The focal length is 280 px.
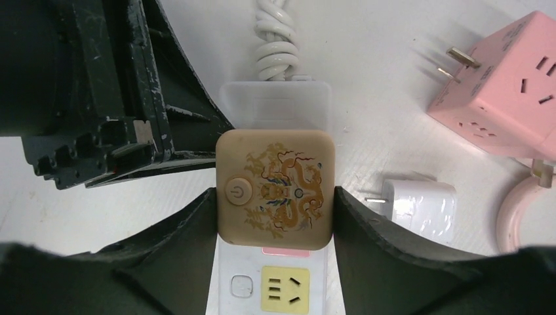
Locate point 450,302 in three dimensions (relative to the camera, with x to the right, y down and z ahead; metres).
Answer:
(0.031, 0.026, 0.050)

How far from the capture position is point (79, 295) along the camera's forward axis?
0.047 m

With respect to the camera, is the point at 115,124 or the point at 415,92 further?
the point at 415,92

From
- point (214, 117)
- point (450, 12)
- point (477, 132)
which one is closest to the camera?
point (214, 117)

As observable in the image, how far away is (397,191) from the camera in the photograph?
0.625 feet

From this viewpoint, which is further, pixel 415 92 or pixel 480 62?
pixel 415 92

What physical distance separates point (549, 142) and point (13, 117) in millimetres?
238

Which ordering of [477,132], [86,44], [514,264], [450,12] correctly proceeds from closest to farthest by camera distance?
[514,264], [86,44], [477,132], [450,12]

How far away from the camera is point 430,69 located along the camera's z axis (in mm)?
207

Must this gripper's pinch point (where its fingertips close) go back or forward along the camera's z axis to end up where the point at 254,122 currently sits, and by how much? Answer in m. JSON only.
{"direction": "forward", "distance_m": 0.043}

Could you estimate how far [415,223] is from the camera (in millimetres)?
189

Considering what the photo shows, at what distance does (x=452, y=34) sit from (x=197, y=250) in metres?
0.223

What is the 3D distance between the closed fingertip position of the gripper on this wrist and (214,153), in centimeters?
3.8

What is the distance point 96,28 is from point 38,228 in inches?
9.72

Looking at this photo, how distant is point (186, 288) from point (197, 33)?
7.64 inches

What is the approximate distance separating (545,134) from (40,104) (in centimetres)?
22.7

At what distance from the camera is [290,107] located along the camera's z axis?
18.9 cm

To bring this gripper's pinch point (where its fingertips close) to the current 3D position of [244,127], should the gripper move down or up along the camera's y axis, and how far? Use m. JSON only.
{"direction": "up", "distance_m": 0.039}

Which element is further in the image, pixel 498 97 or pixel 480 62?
pixel 480 62

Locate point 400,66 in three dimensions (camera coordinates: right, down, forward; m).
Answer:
(0.091, -0.068, 0.209)

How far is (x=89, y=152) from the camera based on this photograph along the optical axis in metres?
0.101

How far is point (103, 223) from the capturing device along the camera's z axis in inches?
9.52

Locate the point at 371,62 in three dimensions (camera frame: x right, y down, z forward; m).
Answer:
(0.070, -0.071, 0.210)

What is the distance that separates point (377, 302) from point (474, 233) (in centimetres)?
18.5

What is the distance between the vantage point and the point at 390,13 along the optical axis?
20.6cm

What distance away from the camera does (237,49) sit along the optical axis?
8.61 inches

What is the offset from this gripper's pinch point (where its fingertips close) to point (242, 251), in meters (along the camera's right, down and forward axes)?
(-0.024, 0.048, 0.051)
